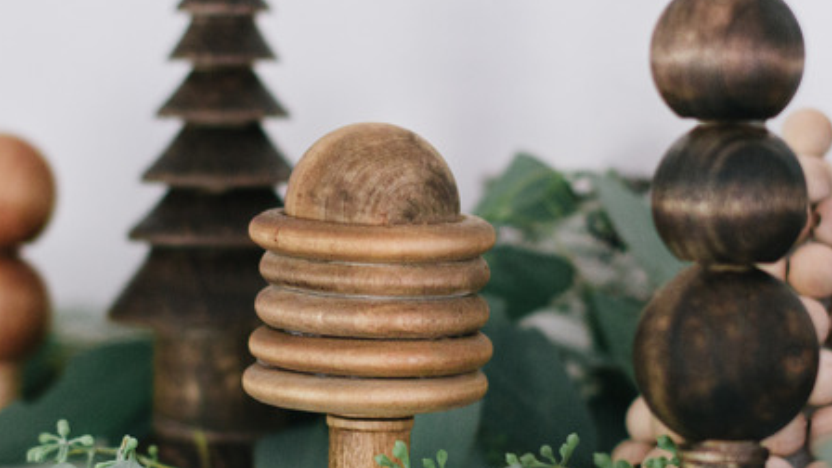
Q1. Looking at this photo, what's the depth of the wood bead @ (725, 355)? No need to be exact.
A1. 0.58 m

Q2. How far apart, point to point, are the wood bead @ (725, 355) and the spot at pixel (727, 318)? No need to be exact.
A2. 0.01 m

Q3. So how far away from us is the dark stacked wooden bead ornament @ (723, 298) in this picture? No need to be exact.
A3. 0.58 m

Q4. Can you measure the tiered tree shape @ (210, 233) to the dark stacked wooden bead ornament @ (723, 298)? No need to be exact.
A4. 0.22 m

Q5. Work out how far the tiered tree shape is from the camera's viewpoint. No need to be exact.
A5. 0.75 m

